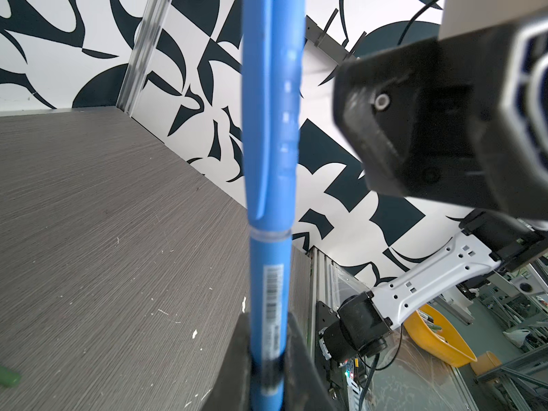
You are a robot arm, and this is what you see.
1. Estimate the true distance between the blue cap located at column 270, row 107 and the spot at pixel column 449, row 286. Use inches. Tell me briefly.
Roughly 18.3 inches in a straight line.
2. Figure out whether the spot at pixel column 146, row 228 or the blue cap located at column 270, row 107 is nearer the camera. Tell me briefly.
The blue cap located at column 270, row 107 is nearer the lens.
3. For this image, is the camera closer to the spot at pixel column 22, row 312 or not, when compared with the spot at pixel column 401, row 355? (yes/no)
yes
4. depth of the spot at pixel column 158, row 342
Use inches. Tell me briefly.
About 12.4 inches from the camera.
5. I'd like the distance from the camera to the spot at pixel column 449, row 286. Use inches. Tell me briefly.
It's 15.3 inches away.
